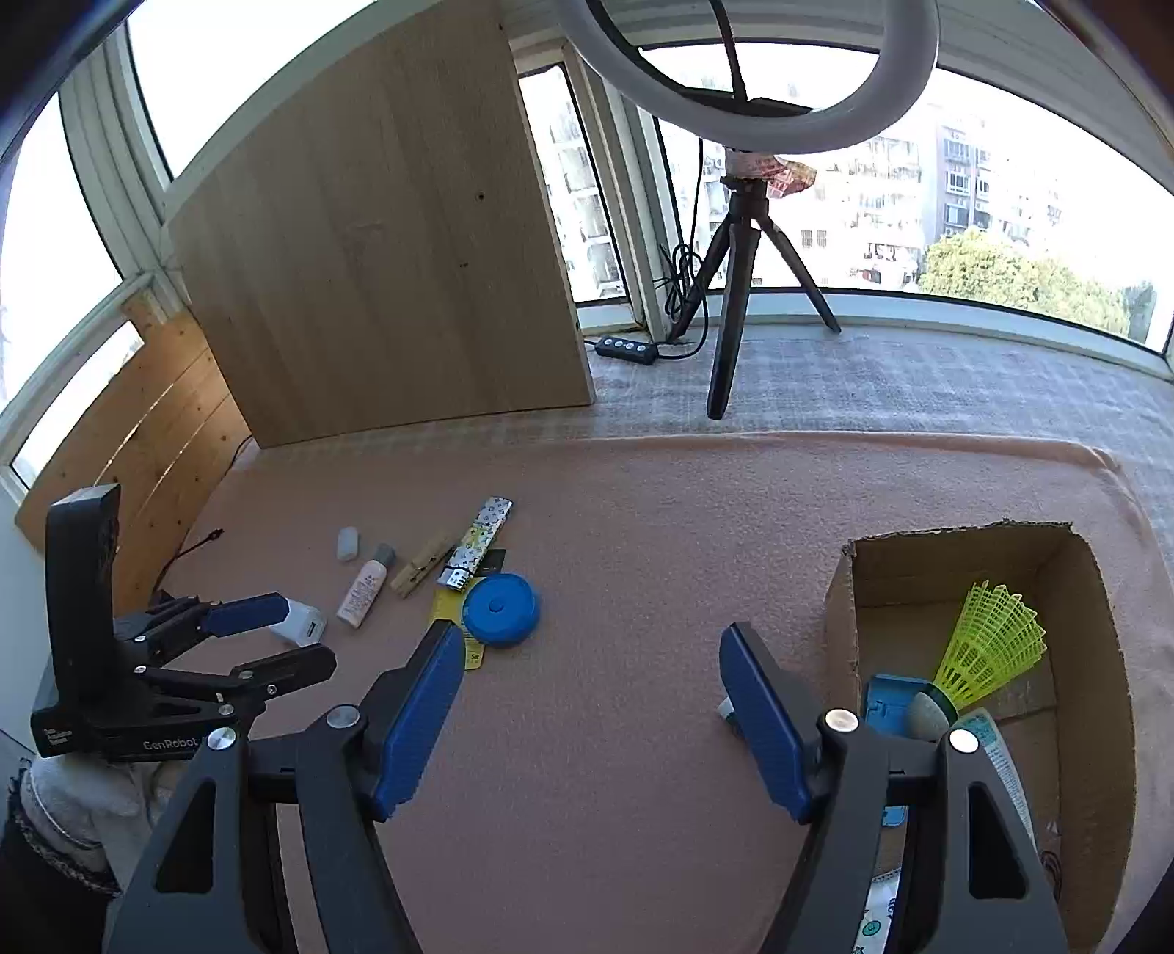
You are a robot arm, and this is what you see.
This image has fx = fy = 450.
[request] What distance is there between the tripod located at column 735, row 236 and the round blue tape measure located at column 499, row 614?
[reply] About 0.326 meters apart.
[request] How wide is the round blue tape measure from the gripper's point of view?
[reply] Roughly 0.048 meters.
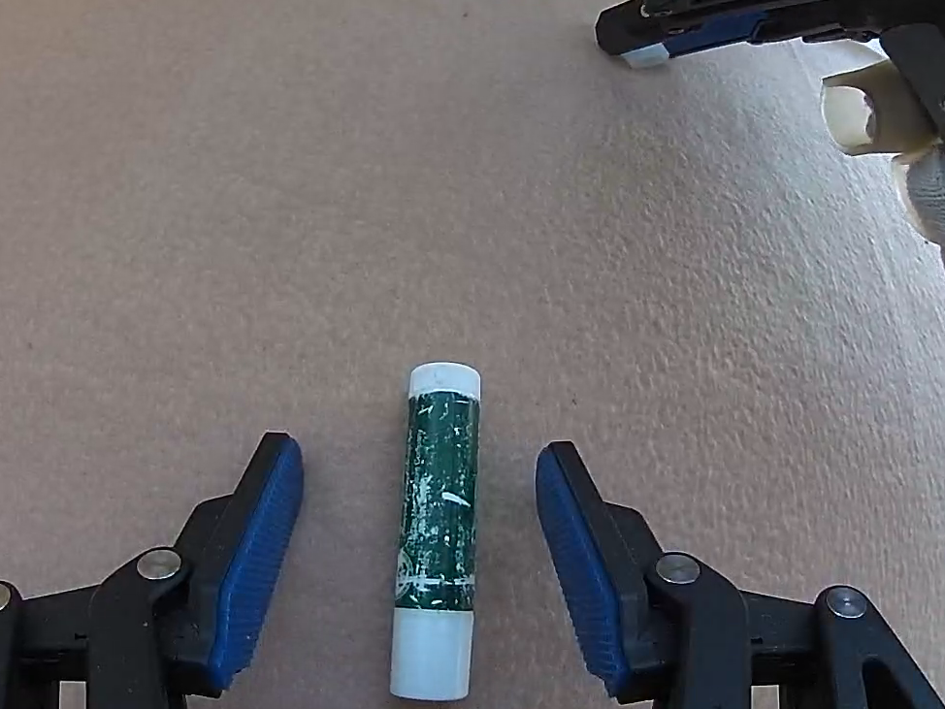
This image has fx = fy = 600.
[request] How wide is the green-and-white lip balm stick from the gripper's point of view?
[reply] Roughly 0.014 meters.
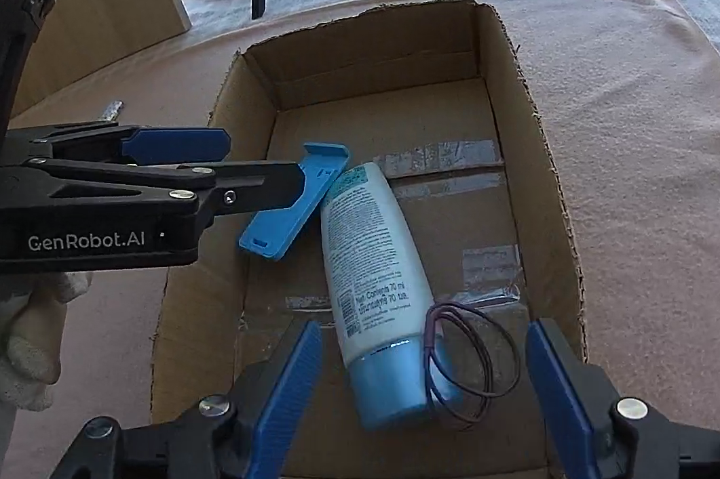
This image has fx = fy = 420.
[request] How wide is the white lotion bottle from the gripper's point of view?
[reply] Roughly 0.044 meters.
